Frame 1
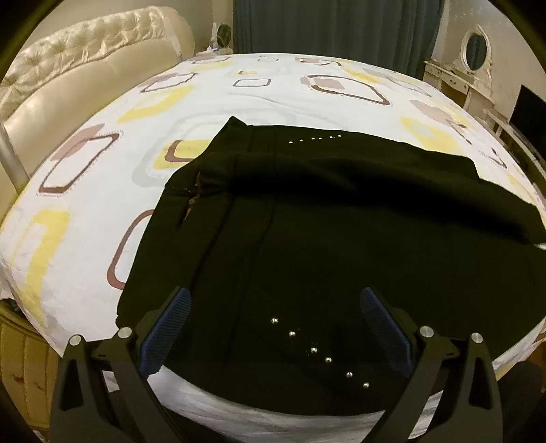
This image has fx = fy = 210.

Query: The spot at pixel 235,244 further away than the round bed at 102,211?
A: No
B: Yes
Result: A
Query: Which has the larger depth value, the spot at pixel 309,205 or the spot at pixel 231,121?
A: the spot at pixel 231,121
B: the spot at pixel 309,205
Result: A
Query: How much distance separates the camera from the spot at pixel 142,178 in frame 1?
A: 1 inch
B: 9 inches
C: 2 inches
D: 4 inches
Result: B
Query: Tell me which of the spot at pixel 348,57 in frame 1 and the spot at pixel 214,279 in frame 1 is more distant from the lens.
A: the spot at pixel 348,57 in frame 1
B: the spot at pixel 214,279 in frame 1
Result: A
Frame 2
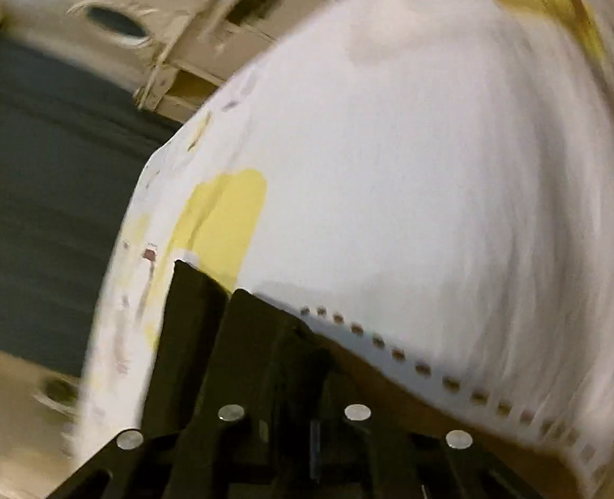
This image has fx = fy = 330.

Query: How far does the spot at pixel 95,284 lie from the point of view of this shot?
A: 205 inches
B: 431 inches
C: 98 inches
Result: C
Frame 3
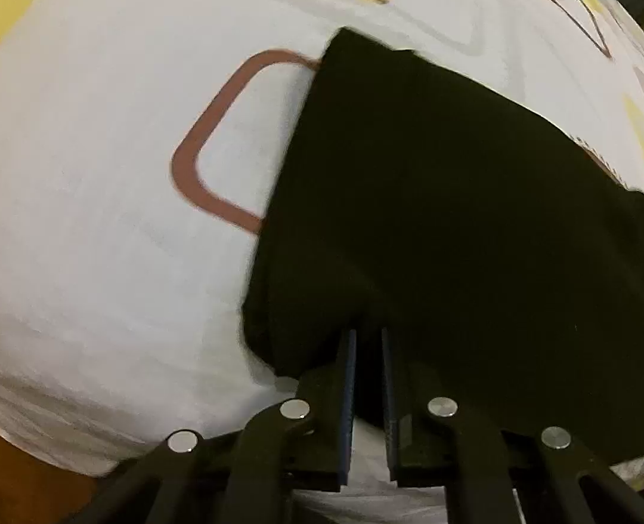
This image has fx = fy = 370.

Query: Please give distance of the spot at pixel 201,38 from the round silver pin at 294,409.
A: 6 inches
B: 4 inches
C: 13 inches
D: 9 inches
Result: A
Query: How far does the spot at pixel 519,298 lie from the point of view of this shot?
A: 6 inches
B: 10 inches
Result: A
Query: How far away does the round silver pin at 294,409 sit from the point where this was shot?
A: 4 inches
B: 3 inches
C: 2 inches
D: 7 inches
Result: B
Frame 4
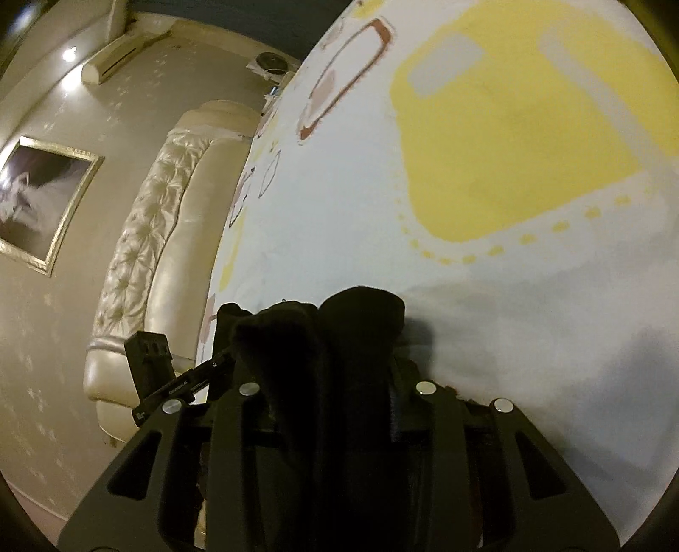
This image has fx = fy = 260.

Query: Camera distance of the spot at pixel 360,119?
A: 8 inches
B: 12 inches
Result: A
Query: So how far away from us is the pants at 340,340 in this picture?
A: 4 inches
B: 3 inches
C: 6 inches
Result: A
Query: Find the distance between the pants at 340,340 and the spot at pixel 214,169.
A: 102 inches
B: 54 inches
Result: B
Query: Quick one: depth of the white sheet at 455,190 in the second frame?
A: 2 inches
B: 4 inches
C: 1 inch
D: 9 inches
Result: B
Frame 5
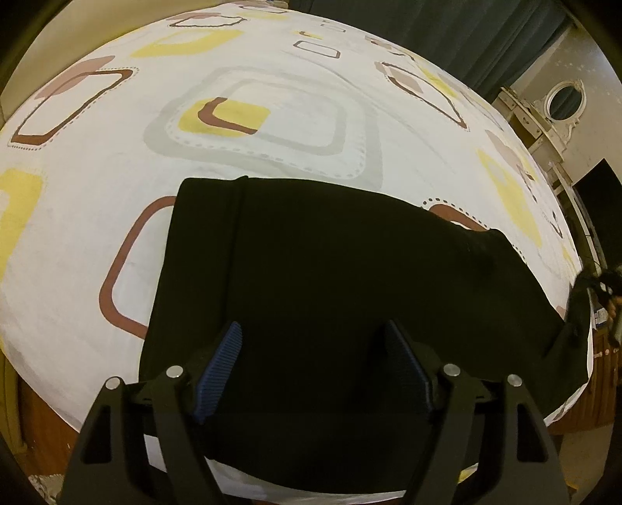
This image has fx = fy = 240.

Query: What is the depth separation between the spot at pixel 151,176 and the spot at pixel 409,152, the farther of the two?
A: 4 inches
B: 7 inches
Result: A
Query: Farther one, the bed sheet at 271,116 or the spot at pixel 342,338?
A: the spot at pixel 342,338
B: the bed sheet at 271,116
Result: B
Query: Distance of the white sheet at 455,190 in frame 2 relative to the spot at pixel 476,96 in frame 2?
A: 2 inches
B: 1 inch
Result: A
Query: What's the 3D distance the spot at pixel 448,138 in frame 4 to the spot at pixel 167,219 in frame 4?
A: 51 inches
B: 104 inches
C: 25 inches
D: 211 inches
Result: A
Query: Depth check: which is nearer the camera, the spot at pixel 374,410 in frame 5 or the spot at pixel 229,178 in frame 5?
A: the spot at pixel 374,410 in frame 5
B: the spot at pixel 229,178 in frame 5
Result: A
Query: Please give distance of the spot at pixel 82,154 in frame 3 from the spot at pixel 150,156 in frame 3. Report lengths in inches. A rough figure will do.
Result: 1 inch.
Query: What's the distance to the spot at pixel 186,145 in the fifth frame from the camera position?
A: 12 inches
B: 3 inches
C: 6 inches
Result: C
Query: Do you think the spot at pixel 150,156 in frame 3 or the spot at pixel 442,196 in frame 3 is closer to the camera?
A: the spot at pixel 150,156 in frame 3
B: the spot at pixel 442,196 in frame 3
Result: A
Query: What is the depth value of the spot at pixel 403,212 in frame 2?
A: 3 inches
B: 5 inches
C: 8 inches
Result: B
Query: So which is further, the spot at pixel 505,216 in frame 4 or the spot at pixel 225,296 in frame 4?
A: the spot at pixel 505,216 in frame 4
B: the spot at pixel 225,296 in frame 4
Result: B
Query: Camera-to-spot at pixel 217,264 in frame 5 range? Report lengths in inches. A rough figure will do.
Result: 5 inches.
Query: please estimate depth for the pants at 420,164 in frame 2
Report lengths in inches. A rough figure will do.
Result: 5 inches.
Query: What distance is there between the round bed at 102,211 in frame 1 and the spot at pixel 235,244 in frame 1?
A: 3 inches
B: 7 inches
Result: B
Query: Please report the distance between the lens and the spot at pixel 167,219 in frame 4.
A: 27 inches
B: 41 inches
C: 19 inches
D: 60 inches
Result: B
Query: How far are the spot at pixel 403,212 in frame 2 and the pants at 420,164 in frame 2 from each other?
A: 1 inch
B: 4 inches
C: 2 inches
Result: A
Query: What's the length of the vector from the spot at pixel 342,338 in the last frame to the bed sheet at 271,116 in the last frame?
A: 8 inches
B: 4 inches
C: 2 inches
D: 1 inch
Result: A
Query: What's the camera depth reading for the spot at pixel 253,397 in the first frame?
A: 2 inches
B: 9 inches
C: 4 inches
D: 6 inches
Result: C
